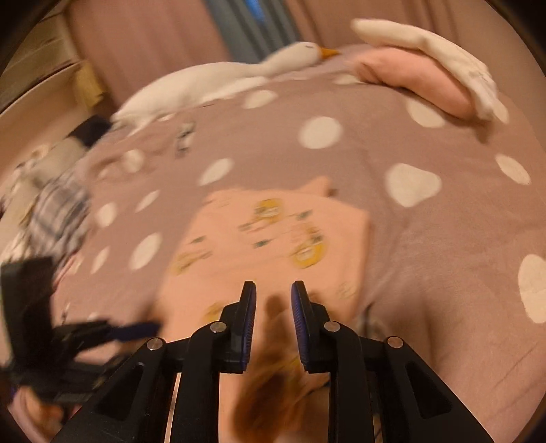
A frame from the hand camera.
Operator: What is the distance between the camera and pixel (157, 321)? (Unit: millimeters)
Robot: Roughly 183 mm from the viewpoint.
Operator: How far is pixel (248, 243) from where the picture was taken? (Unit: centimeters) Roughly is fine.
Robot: Depth: 21 cm.
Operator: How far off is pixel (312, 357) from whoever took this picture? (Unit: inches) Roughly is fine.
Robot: Pixel (312, 357) sits about 3 in away.
